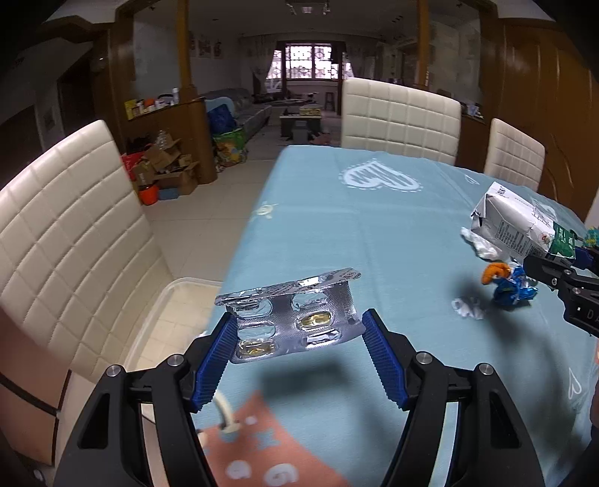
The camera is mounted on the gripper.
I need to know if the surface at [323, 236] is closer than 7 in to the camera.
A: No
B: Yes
A: No
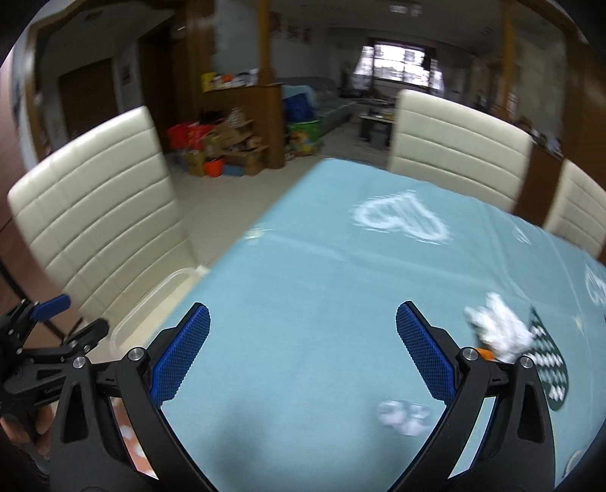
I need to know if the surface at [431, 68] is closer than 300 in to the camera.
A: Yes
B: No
A: Yes
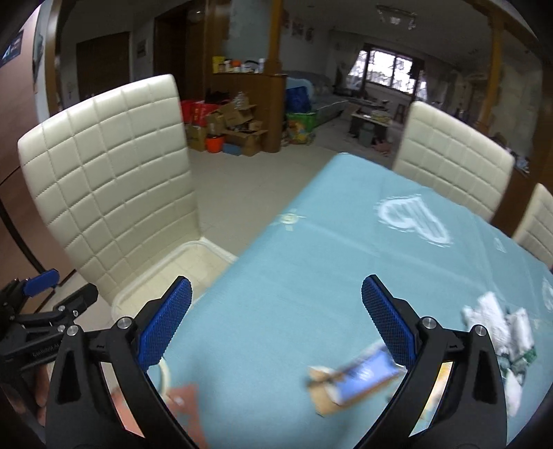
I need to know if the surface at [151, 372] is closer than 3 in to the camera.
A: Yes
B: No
B: No
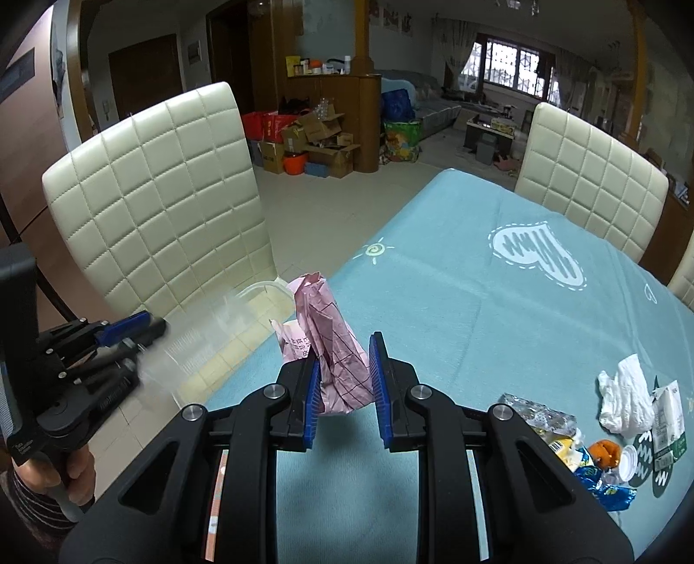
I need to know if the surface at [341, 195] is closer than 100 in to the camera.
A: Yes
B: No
A: Yes
